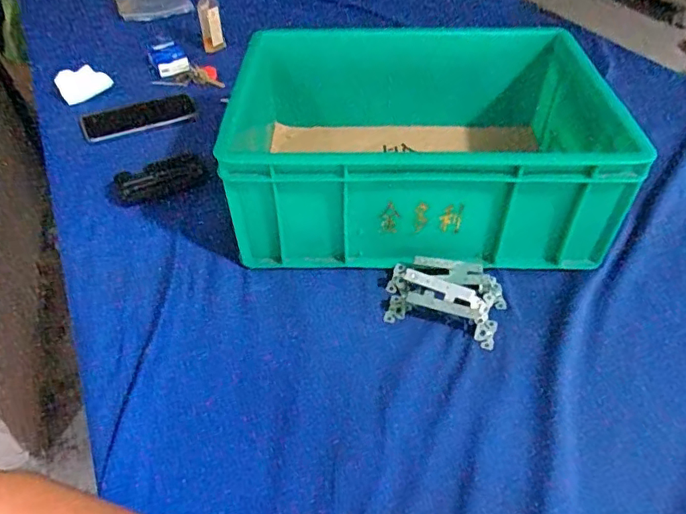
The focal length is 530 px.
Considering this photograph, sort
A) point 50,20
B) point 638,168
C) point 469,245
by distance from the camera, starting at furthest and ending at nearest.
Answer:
point 50,20 > point 469,245 > point 638,168

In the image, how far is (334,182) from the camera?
488 mm

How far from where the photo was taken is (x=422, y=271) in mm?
529

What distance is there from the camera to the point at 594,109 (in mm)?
566

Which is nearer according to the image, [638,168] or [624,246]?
[638,168]

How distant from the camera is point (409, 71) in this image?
0.696m

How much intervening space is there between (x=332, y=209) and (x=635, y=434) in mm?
326

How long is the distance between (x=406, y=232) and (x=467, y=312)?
10.4 cm

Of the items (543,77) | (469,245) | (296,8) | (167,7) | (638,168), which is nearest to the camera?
(638,168)

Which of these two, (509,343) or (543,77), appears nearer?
(509,343)

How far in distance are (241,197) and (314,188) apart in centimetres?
6.9

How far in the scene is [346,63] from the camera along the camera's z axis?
0.672 m

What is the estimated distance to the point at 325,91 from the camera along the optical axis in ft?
2.296

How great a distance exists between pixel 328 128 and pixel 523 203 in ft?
1.109

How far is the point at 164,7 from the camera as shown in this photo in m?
1.065

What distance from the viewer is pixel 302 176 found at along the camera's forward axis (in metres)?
0.481

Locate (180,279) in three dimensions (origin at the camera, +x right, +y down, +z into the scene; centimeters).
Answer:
(-17.3, 2.4, 56.2)

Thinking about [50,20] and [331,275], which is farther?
[50,20]

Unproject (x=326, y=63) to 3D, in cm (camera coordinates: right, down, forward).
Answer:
(-2.1, -24.3, 66.4)

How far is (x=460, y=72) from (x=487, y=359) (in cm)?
40.6

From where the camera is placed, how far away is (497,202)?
50.8 centimetres

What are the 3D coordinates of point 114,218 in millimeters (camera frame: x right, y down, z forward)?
(-265, -45, 611)

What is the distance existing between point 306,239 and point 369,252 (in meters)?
0.068
